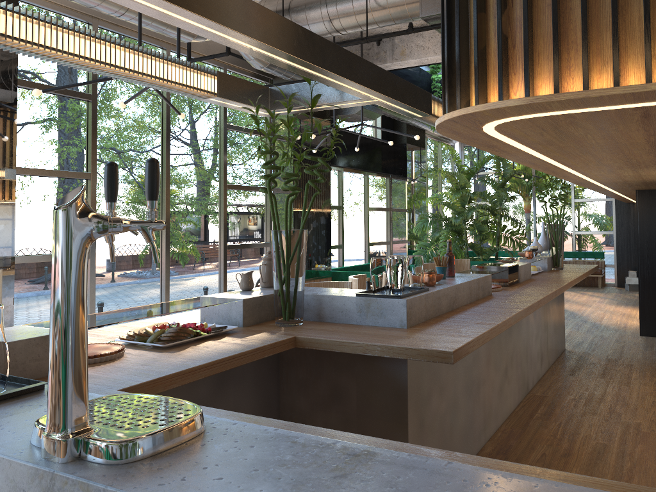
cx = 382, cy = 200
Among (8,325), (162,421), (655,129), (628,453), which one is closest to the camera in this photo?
(162,421)

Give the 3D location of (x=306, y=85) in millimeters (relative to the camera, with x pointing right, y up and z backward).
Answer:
(-460, 696, -3443)

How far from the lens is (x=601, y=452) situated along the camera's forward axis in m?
3.92

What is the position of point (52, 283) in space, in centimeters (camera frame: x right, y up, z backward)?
(-57, -14, -99)

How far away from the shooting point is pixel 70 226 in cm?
99

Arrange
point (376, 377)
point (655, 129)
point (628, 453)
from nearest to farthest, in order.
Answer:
1. point (655, 129)
2. point (376, 377)
3. point (628, 453)

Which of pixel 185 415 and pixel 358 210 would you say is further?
pixel 358 210

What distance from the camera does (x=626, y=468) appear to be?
367 cm

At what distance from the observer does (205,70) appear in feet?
10.2

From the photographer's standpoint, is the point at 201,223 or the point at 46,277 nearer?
the point at 46,277

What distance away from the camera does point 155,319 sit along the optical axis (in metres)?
2.92

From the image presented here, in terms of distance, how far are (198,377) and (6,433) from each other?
1155 millimetres

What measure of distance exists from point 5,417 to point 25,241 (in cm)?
482

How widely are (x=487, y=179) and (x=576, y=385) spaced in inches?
259

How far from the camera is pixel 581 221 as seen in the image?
47.0ft

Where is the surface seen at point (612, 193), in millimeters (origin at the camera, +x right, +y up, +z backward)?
(3627, 106, -8974)

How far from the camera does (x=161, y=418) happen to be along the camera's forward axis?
1.07m

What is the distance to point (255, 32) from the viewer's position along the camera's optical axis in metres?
2.20

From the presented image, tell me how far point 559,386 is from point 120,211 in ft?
16.2

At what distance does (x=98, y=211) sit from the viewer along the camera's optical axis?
597 centimetres

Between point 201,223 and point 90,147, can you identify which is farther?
point 201,223

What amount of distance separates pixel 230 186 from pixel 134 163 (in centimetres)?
151

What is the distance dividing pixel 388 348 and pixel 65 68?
489 cm
